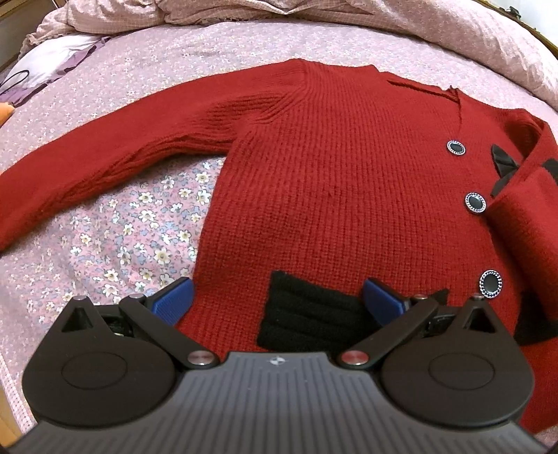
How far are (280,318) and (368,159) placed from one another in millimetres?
139

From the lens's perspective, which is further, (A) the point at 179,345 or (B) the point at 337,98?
(B) the point at 337,98

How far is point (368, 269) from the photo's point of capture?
15.0 cm

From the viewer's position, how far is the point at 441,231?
0.535 ft

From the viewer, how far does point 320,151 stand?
20.0cm

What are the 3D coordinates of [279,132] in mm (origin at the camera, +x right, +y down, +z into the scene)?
(1, -73, 210)

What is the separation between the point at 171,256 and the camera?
156 millimetres

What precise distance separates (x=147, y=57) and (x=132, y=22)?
29.5 cm

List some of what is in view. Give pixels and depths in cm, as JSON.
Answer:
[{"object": "red knitted cardigan", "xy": [331, 182], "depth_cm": 18.2}]

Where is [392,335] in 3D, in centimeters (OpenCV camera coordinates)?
(3.4, 3.5, 6.8)

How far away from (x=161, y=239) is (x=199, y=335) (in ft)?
0.23

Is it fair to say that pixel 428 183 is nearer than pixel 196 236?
No

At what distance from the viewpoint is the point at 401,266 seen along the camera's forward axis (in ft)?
0.50

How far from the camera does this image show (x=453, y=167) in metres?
0.20

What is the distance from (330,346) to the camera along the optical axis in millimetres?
136

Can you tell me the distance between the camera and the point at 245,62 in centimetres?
32.1

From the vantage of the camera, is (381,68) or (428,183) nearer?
(428,183)

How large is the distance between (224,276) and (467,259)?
167mm
